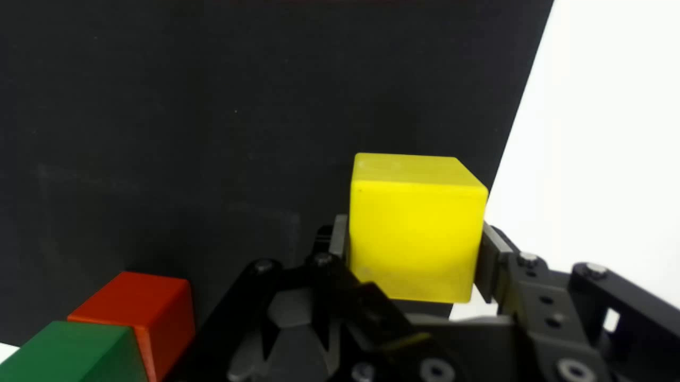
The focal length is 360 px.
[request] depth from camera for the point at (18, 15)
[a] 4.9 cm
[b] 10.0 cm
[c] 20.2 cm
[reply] [c]
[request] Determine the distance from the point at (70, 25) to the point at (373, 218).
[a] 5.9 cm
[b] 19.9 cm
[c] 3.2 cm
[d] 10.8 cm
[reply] [b]
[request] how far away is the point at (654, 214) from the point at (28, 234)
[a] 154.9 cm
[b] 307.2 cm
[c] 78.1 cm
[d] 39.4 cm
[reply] [d]
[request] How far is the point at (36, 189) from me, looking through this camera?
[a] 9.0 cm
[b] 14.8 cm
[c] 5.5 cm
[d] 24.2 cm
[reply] [d]
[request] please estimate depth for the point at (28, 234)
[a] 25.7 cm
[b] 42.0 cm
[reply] [a]
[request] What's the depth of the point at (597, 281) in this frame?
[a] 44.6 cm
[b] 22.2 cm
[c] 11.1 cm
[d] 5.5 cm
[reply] [c]
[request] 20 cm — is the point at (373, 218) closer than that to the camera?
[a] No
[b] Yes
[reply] [b]
